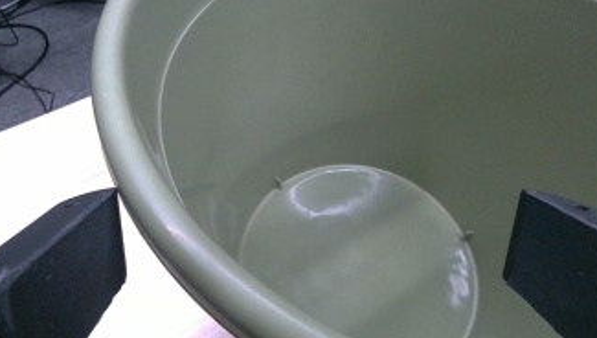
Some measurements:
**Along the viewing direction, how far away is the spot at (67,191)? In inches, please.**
12.1

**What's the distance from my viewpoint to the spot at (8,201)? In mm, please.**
301

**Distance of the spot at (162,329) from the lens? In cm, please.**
25.1

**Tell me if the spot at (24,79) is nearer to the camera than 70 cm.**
nope

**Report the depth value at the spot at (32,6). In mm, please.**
1594

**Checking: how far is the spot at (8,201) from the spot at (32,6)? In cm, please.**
170.7

